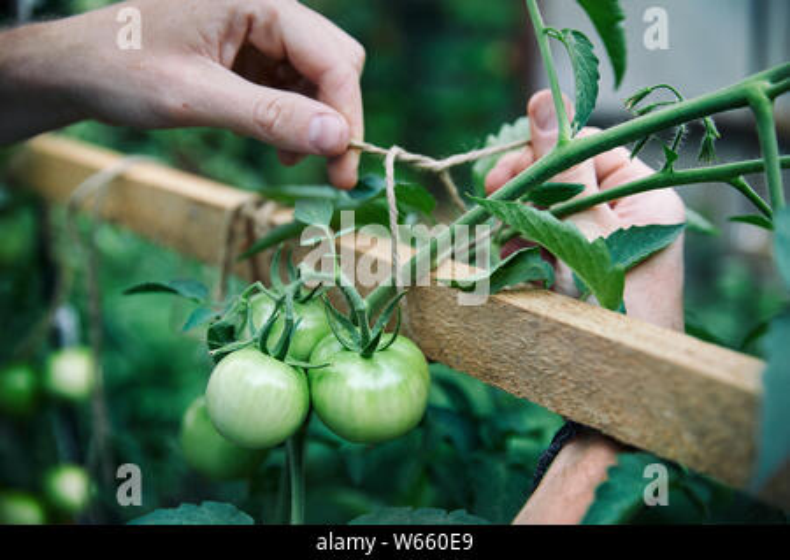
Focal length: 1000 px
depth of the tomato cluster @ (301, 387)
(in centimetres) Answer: 54.0
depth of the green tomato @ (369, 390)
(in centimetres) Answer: 52.7
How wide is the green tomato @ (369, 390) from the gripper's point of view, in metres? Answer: 0.062
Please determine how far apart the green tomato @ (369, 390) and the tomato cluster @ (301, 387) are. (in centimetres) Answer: 4.0
